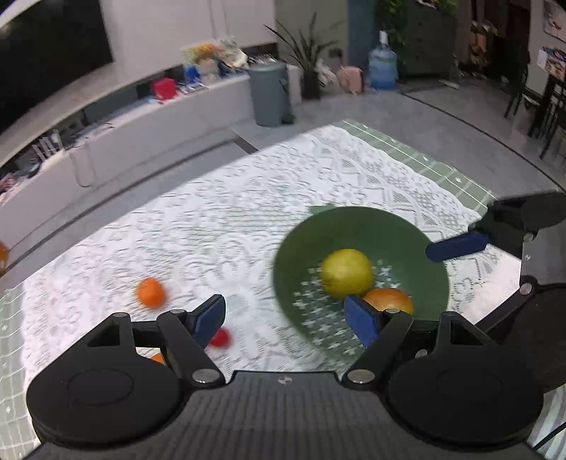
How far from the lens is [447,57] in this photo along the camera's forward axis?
2237 mm

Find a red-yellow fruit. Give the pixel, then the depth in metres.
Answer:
[388,300], 0.263 metres

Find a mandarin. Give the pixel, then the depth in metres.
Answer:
(152, 292), 0.323 metres

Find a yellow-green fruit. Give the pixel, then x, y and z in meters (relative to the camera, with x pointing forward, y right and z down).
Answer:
(347, 272), at (0.289, 0.070, 0.040)

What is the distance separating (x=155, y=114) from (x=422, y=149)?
5.231ft

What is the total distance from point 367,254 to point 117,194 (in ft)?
4.777

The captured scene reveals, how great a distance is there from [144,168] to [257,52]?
3.927ft

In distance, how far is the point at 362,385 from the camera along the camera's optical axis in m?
0.058

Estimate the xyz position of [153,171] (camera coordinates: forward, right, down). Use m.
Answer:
(1.392, -0.778, -0.385)

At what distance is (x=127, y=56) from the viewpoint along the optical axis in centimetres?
115.7

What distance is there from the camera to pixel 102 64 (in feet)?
3.394

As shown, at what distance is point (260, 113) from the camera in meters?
1.566

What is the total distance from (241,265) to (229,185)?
8.01 inches

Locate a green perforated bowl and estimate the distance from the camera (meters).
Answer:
(400,234), 0.313 meters

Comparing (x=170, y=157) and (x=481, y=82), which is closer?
(x=170, y=157)

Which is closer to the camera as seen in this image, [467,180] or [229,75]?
[467,180]

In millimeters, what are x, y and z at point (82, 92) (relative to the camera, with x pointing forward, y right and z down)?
(1116, -1290, -918)

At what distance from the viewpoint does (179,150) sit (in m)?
1.514

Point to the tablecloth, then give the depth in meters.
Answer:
[247,197], 0.486 meters

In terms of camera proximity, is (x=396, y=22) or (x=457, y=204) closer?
(x=457, y=204)

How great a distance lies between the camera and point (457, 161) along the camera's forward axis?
4.097 feet

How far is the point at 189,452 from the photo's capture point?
0.035 metres
